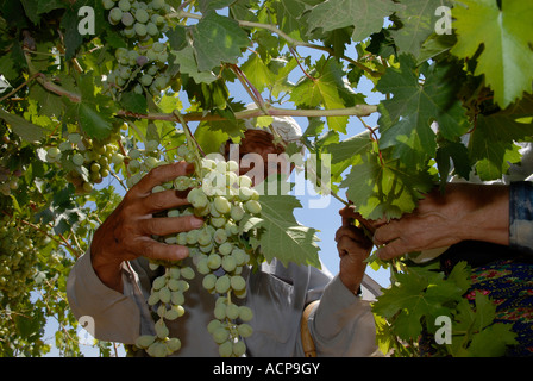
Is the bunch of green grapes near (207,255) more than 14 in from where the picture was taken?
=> yes
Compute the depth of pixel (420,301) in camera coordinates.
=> approx. 72.8 cm
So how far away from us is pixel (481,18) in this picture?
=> approx. 48.5 cm
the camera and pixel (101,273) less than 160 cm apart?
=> yes
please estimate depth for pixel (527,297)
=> approx. 72.7 cm
